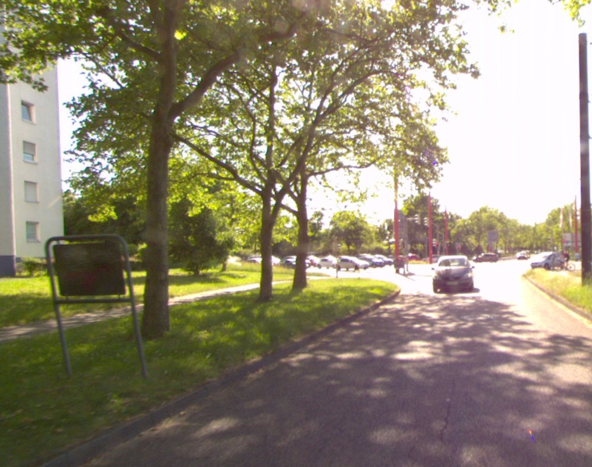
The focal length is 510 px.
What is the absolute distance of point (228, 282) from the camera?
1373 inches

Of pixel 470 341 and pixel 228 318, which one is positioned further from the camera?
pixel 228 318

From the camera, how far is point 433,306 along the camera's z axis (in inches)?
638

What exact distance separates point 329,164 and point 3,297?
13.5m

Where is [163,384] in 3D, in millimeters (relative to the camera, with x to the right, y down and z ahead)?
(-1444, 1838, 6984)

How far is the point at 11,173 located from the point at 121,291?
31929 mm

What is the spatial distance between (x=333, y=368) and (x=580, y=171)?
1112 centimetres

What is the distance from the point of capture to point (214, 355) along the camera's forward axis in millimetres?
8748

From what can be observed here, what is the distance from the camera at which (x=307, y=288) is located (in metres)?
26.7

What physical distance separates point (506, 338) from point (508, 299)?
28.3ft

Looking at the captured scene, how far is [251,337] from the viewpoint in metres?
9.97

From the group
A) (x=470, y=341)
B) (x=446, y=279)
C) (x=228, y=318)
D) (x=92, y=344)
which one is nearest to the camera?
(x=470, y=341)

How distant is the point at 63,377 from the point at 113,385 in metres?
1.20

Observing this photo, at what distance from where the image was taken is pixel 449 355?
8.23 m

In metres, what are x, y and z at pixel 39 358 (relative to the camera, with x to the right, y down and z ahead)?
(-3.70, 1.99, 9.75)

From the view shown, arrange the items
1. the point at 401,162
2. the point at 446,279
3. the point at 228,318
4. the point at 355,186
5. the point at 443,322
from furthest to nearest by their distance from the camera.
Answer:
1. the point at 355,186
2. the point at 401,162
3. the point at 446,279
4. the point at 228,318
5. the point at 443,322

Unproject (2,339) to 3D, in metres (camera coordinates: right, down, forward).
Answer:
(-5.79, 2.33, 13.56)

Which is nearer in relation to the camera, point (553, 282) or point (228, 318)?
point (228, 318)

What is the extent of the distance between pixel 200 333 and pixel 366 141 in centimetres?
1447

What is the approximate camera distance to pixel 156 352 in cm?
916

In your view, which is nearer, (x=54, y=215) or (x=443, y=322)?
(x=443, y=322)

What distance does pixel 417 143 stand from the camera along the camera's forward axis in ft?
71.1

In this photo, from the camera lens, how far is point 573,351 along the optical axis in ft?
24.5
